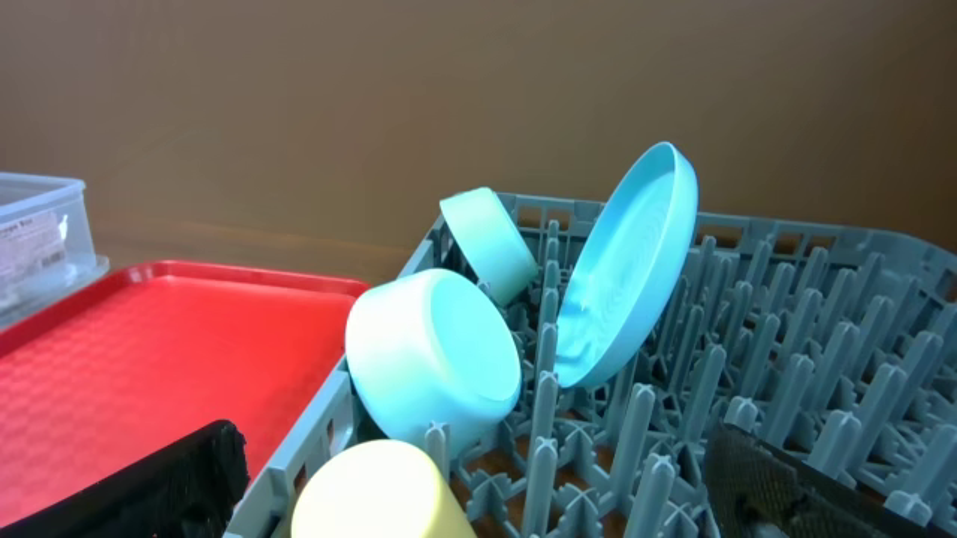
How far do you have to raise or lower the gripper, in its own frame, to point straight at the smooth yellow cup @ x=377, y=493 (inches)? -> It's 3.1 inches down.
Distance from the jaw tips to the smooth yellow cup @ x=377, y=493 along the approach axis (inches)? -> Close to 2.2 inches.
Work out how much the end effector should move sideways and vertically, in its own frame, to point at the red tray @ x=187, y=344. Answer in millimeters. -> It's 260 millimeters left and 172 millimeters down.
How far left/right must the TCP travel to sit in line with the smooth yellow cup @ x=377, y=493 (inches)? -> Roughly 1.4 inches left.
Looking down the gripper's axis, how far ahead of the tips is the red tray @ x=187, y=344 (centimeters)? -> About 29.3 centimeters.
